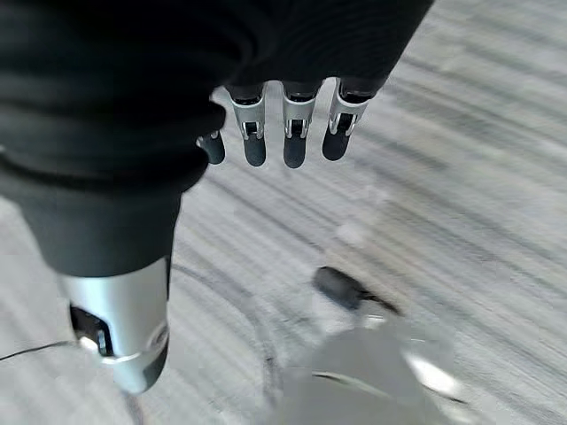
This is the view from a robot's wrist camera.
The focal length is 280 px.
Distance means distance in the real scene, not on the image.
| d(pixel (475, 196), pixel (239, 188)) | 21 inches |
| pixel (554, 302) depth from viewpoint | 20 inches |
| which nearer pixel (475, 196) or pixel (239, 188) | pixel (475, 196) |
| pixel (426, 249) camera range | 23 inches |
